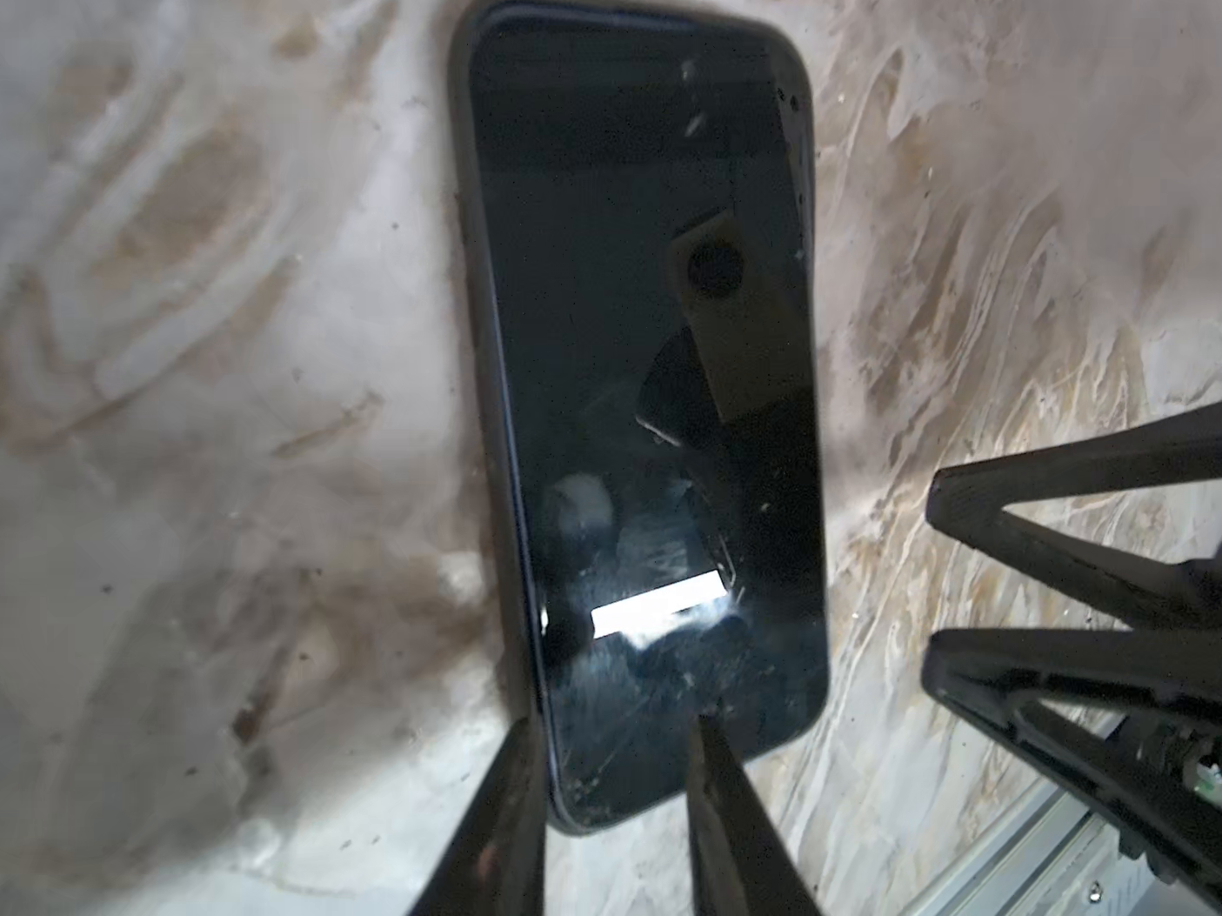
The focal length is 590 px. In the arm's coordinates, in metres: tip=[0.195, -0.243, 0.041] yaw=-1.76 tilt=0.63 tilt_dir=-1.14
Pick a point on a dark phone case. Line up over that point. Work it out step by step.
Dark phone case: pixel (599, 8)
Going straight down, the gripper lands at: (546, 679)
Error right in the image ≈ 0.013 m
Error up in the image ≈ 0.121 m
Image right, in the arm's axes = (cos(yaw), sin(yaw)) = (cos(-1.76), sin(-1.76)) = (-0.188, -0.982)
Image up, in the arm's axes = (-sin(yaw), cos(yaw)) = (0.982, -0.188)
Move = error right × image right + error up × image up = 0.013 × (-0.188, -0.982) + 0.121 × (0.982, -0.188) = (0.116, -0.036) m
Goal = tip + move = (0.195, -0.243) + (0.116, -0.036) = (0.311, -0.279) m
Length of the move = √(0.116² + (-0.036)²) = 0.121 m
Lined up already (within 0.02 m)? 0.121 ≥ 0.02, so no
